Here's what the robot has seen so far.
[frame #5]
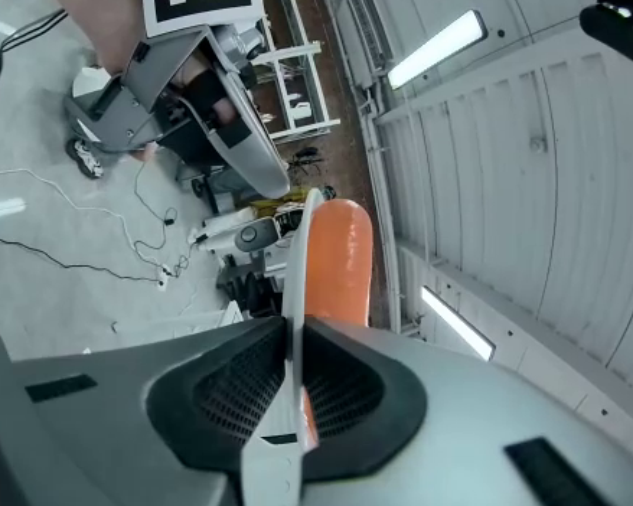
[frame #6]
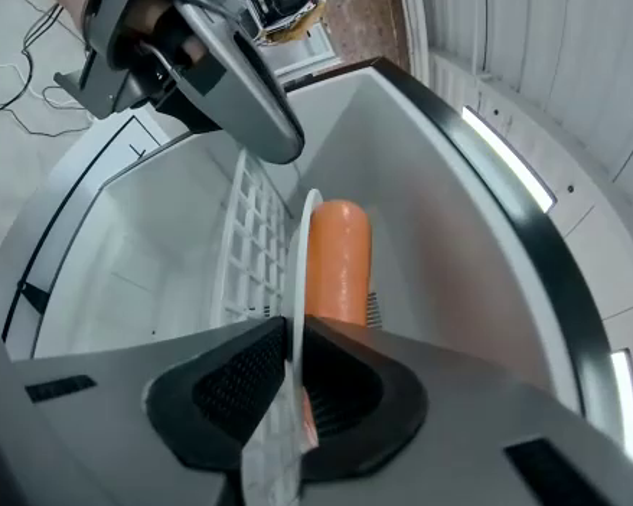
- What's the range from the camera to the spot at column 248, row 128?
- About 0.3 feet from the camera.
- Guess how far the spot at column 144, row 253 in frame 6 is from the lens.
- Estimated at 1.0 feet.
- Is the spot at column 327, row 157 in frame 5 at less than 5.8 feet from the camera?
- no
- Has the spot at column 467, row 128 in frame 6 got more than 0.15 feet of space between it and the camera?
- yes
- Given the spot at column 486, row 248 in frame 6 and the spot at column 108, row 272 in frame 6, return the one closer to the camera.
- Should be the spot at column 486, row 248 in frame 6.
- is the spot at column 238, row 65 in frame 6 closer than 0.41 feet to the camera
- yes
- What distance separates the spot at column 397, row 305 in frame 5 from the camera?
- It's 11.8 feet away.
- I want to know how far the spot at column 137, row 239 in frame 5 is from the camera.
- The camera is 4.3 feet from the spot at column 137, row 239 in frame 5.
